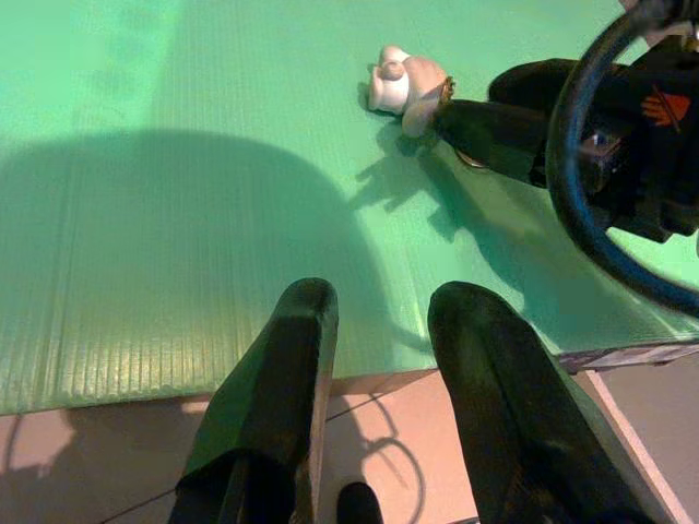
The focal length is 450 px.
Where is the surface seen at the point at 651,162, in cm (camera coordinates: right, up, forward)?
(9.0, 3.0, 13.3)

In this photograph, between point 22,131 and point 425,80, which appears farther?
point 425,80

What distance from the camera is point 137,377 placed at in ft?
0.439

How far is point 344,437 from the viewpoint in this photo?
0.700 m

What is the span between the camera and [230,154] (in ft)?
0.603

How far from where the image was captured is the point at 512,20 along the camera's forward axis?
1.088 feet

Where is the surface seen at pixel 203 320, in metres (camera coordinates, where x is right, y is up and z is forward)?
(-0.050, -0.020, 0.148)

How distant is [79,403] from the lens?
12.6 centimetres

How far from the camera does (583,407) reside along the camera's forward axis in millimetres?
63

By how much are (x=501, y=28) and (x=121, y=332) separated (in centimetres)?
31.8

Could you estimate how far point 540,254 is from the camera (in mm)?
210

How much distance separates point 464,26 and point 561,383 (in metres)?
0.299

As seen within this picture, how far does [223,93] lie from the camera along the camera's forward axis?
7.80 inches

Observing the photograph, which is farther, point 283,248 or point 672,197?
point 283,248

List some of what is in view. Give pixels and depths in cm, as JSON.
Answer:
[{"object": "charm", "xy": [401, 82], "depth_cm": 20.4}]

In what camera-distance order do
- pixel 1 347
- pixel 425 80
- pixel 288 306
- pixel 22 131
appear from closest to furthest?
pixel 288 306 → pixel 1 347 → pixel 22 131 → pixel 425 80

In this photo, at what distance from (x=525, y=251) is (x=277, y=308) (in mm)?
153

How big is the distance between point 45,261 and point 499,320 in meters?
0.138
